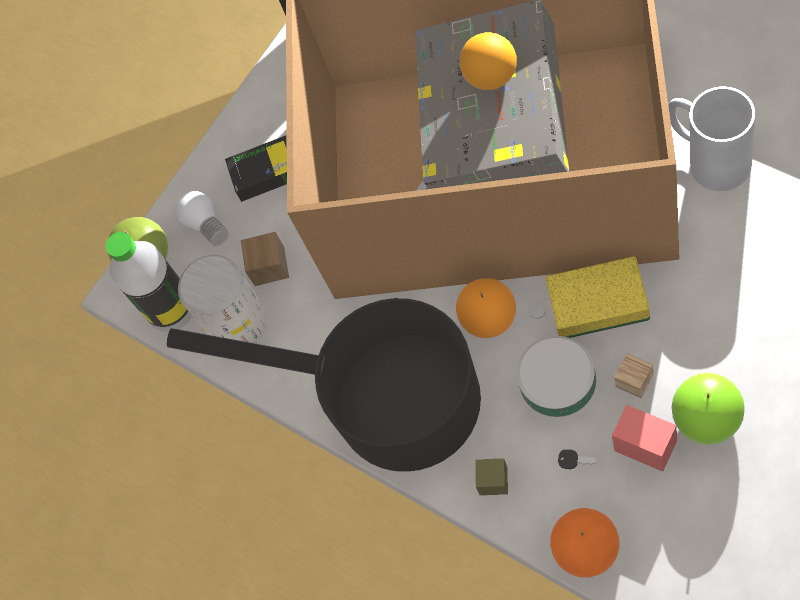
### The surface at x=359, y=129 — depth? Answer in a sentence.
The surface at x=359, y=129 appears at a camera distance of 6 ft.

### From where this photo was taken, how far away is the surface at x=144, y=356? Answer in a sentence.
The estimated depth of the surface at x=144, y=356 from the camera is 8 ft.

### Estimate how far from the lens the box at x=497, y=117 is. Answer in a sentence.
Along the camera's viewing axis, the box at x=497, y=117 is 5 ft out.

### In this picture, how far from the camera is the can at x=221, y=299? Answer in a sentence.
The camera sees the can at x=221, y=299 at a depth of 5 ft.

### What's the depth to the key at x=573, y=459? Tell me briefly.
The depth at the key at x=573, y=459 is 5 ft.

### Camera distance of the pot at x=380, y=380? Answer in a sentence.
The camera is separated from the pot at x=380, y=380 by 5 ft.

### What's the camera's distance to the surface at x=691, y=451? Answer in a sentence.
The range from the camera to the surface at x=691, y=451 is 5 ft.

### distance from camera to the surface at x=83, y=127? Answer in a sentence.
Relative to the camera, the surface at x=83, y=127 sits at a depth of 9 ft.

